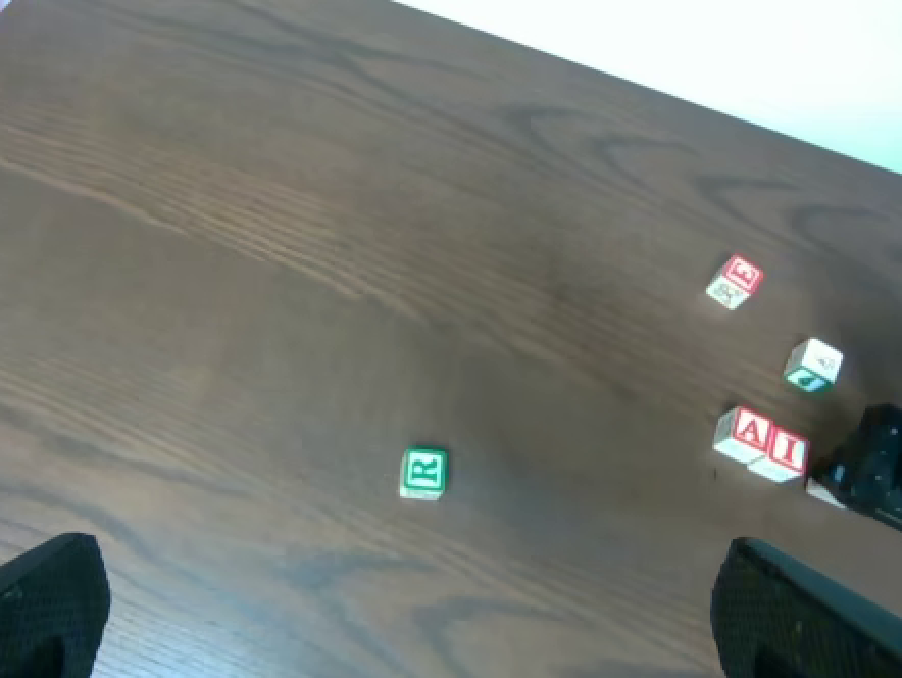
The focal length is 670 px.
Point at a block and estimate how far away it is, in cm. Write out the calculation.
Pixel: (815, 362)
Edges: (802, 388), (825, 343)
Size in pixels = √((825 − 802)² + (388 − 343)²) = 51 px
Real size ≈ 4.2 cm
Distance = focal length × real size ÷ size in pixels = 670 × 4.2 ÷ 51 = 55.2 cm
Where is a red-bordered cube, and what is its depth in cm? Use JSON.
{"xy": [782, 466], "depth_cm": 50.2}
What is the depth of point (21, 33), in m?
0.648
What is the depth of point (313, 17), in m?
0.690
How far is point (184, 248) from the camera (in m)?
0.565
